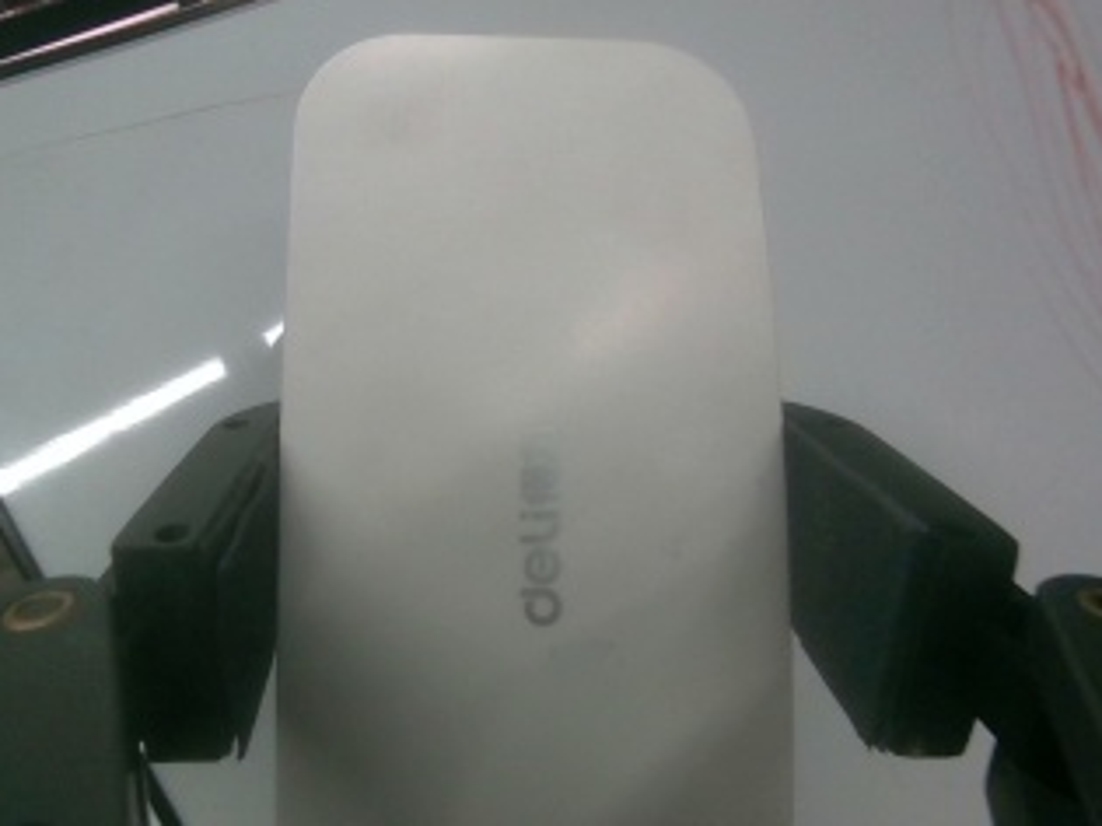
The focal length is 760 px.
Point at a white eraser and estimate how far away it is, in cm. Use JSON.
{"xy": [533, 600], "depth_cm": 8.6}
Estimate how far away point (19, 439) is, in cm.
14.6
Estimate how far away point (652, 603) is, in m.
0.086
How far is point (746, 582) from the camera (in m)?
0.088
